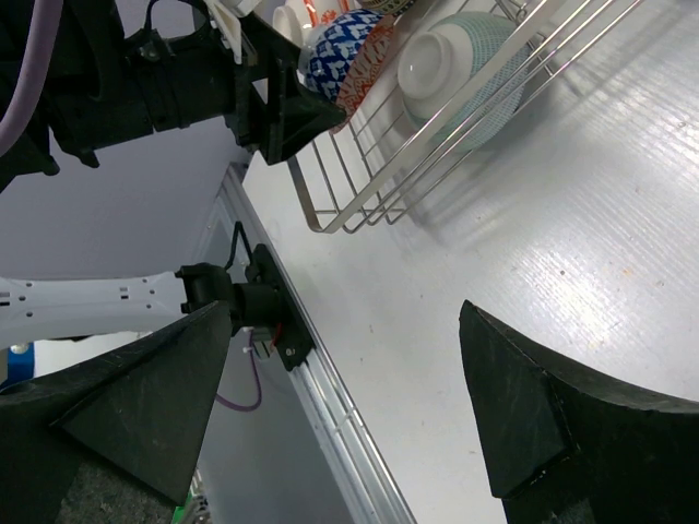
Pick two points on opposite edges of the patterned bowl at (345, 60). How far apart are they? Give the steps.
Real size ≈ 6.0 cm
Opposite edges: (315, 41), (375, 81)
Size in pixels = √((375 − 315)² + (81 − 41)²) = 72 px
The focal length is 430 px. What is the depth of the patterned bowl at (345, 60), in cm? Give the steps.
Distance from the camera = focal length × real size ÷ size in pixels = 430 × 6.0 ÷ 72 = 35.8 cm
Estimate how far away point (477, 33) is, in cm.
31.1
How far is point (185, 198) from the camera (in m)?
0.786
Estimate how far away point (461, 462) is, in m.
0.390
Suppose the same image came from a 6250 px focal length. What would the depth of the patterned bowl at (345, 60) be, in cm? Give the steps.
Distance from the camera = focal length × real size ÷ size in pixels = 6250 × 6.0 ÷ 72 = 520.8 cm
